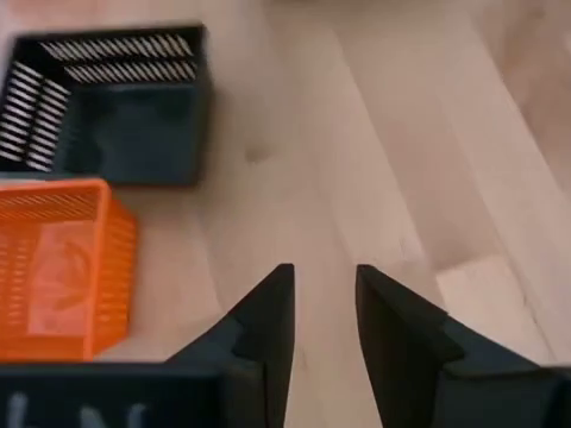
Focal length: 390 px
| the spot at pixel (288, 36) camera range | 30.5 cm |
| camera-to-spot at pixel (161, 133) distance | 30.5 cm |
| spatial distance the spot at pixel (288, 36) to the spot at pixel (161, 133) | 12.7 cm |
